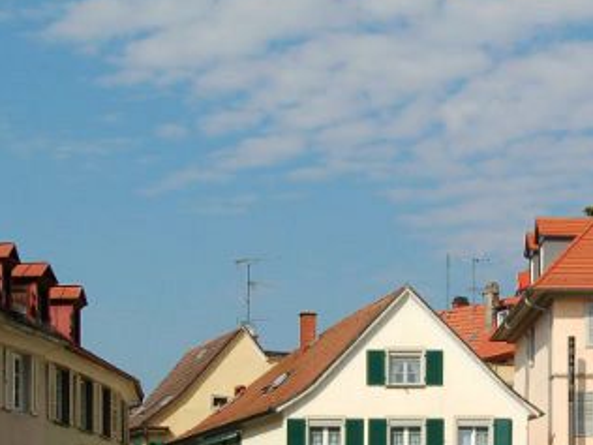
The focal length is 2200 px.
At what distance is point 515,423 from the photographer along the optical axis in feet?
222

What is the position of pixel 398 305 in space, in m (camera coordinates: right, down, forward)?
(3.17, 2.56, 68.14)

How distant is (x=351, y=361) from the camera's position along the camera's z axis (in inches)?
2684

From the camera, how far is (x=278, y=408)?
67.3m

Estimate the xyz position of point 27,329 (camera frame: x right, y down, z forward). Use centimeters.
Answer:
(-621, 247, 5109)

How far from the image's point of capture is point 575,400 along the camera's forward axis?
217 feet

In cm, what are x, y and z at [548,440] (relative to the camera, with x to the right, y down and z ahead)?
(799, 690, 6916)

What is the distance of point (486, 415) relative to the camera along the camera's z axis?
67729mm

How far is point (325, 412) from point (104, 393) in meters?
7.94

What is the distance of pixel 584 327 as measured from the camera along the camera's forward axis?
66940mm

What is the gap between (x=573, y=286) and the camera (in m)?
66.4

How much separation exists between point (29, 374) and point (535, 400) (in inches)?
949

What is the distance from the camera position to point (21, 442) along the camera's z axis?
52303mm

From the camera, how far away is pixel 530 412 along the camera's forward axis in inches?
2676
